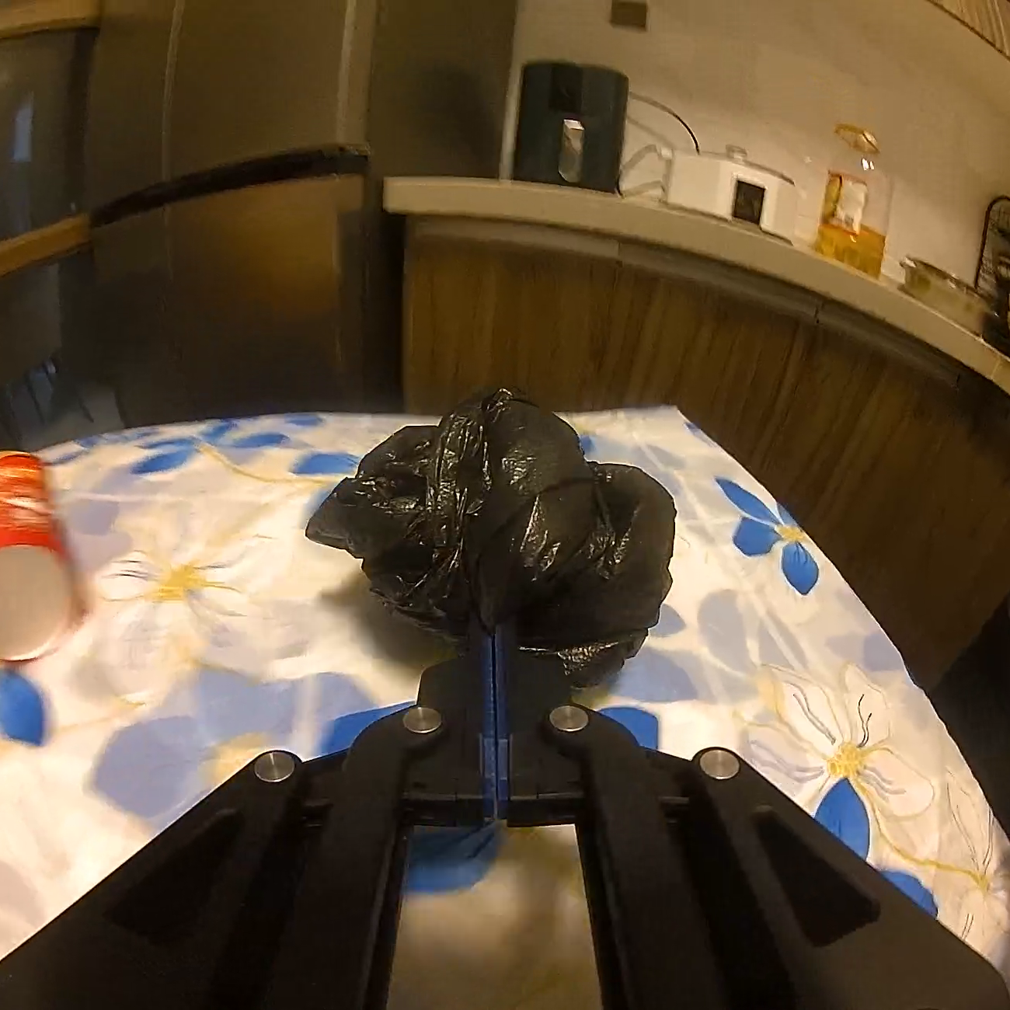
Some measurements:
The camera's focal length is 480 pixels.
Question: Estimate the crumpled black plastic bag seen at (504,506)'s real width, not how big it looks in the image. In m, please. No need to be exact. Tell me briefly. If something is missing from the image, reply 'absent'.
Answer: 0.07m

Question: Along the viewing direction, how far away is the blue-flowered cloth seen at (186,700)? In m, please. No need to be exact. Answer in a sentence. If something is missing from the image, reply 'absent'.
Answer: It's 0.13m away.

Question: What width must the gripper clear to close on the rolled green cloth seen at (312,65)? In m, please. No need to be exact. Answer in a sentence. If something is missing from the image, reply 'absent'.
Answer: absent

